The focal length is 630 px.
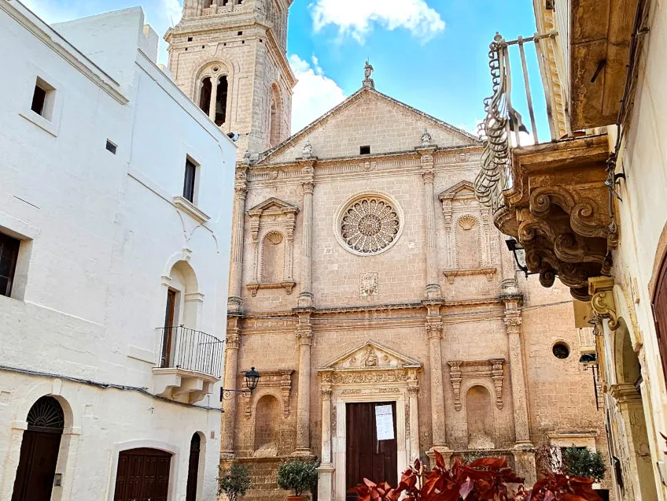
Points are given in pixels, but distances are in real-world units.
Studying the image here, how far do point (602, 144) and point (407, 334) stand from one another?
16208 mm

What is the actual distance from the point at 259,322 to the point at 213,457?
9.42 metres

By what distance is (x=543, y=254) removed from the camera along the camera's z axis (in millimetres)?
7457

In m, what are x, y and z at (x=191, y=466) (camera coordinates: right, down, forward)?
(-2.88, 4.36, 12.37)

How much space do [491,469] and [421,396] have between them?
1935 centimetres

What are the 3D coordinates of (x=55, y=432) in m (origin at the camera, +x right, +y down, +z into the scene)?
(-4.17, 2.73, 9.06)

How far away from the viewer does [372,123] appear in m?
24.9

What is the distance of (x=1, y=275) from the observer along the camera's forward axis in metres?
8.63

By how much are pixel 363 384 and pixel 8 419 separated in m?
13.9

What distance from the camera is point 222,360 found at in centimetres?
1326

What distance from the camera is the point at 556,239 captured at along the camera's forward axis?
21.7 ft

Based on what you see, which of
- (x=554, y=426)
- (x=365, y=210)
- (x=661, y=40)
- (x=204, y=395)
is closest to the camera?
(x=661, y=40)

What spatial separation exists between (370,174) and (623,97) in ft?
63.2

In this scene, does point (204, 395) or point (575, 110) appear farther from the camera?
point (204, 395)

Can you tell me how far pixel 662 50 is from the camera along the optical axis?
143 inches

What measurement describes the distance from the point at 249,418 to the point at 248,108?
13.0 meters

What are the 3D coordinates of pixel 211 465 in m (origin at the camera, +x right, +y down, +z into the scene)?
(-2.52, 4.43, 12.69)

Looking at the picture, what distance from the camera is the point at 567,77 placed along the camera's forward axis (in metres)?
4.96

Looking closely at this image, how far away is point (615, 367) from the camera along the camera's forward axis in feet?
24.5

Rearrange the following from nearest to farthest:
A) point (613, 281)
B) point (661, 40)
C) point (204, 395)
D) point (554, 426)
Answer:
point (661, 40) < point (613, 281) < point (204, 395) < point (554, 426)

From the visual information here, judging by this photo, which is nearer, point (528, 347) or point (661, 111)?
point (661, 111)

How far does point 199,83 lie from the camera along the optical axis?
90.7 ft
